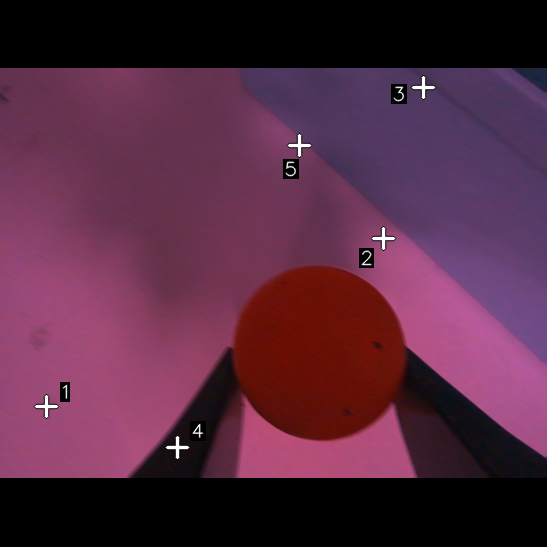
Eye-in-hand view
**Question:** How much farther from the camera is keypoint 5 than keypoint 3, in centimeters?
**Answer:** 9.6 centimeters

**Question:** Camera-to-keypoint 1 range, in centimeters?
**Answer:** 16.3 centimeters

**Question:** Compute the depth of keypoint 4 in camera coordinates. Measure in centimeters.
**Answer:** 6.4 centimeters

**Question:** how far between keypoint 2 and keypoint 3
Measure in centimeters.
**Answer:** 9.0 centimeters

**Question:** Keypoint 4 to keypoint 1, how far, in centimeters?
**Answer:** 13.8 centimeters

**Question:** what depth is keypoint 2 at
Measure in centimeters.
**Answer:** 19.0 centimeters

